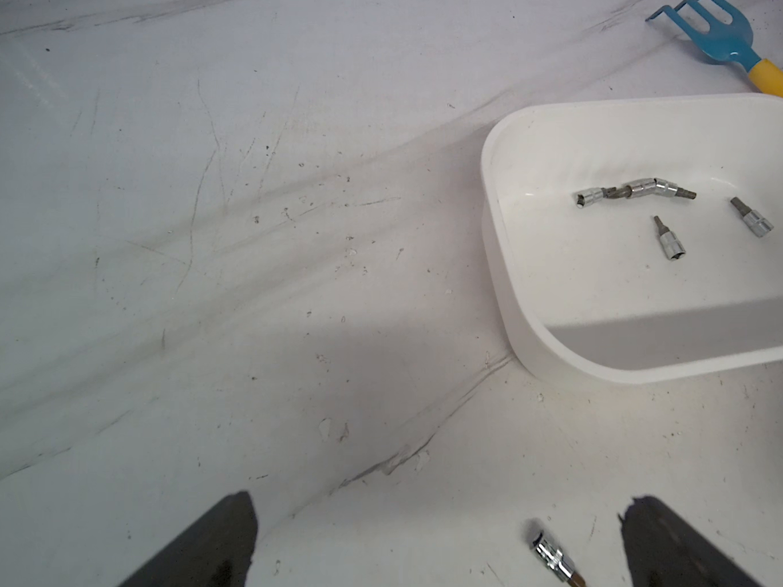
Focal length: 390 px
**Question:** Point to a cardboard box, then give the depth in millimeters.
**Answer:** Not visible.

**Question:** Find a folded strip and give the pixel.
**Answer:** Can't see any folded strip.

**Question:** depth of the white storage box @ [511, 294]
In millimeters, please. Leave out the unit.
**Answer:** 189

